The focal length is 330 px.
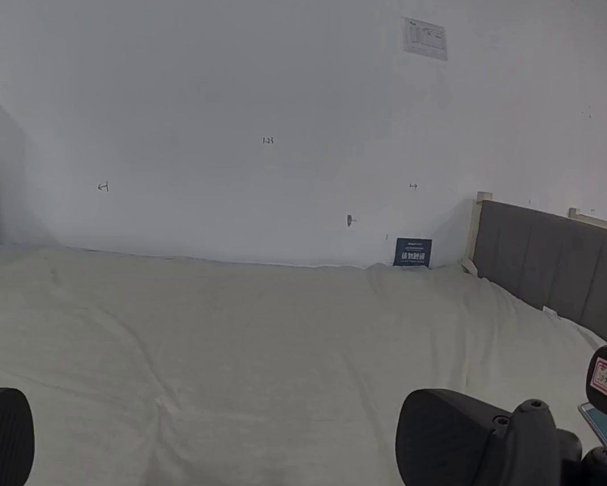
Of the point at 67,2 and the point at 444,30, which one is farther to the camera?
the point at 444,30

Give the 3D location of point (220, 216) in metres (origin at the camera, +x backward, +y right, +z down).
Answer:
(-1.205, -0.312, -0.102)

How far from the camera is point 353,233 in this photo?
131.8cm

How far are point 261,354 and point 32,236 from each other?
1200 millimetres

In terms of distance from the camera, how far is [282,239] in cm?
126.8

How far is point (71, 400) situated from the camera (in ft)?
1.19

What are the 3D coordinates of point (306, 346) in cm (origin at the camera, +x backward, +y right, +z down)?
(-66.4, 1.2, 21.2)

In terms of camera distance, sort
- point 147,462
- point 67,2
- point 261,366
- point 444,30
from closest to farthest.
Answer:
1. point 147,462
2. point 261,366
3. point 67,2
4. point 444,30

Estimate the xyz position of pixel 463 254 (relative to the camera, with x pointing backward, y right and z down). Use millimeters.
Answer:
(-1428, 744, 56)

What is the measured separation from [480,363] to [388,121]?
0.95 m

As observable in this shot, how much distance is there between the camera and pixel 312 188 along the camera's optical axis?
4.097 ft

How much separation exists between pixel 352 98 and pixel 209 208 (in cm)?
70.4

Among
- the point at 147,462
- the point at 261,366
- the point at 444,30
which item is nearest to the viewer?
the point at 147,462

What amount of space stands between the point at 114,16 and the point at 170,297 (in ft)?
3.76

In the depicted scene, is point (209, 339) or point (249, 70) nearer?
point (209, 339)

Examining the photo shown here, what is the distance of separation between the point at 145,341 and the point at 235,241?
2.305 ft

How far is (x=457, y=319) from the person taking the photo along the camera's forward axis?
2.739 feet

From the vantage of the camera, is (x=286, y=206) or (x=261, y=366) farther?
(x=286, y=206)

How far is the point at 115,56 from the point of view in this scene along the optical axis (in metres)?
0.99

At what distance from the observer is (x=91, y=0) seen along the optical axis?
2.944 ft

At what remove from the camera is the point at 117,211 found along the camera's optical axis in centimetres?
112.6

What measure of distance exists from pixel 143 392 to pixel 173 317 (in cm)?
27.1

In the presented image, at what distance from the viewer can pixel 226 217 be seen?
47.65 inches
